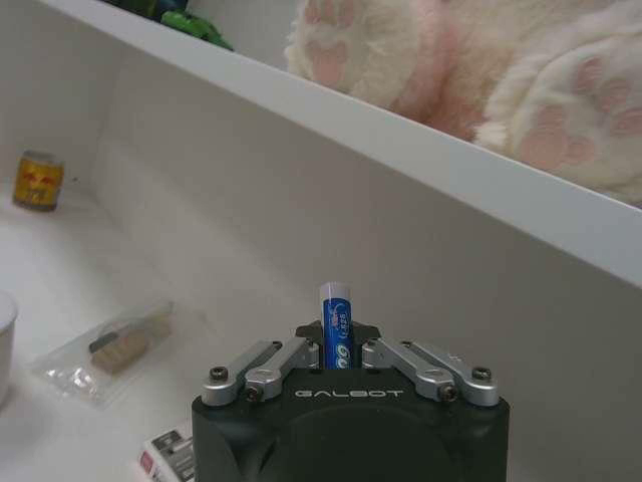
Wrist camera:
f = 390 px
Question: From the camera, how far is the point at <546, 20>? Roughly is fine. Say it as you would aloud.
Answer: one hundred eighty-eight millimetres

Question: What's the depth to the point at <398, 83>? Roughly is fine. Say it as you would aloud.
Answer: one hundred eighty-two millimetres

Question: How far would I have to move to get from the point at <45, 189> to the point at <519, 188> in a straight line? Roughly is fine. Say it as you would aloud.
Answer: seven hundred forty-six millimetres

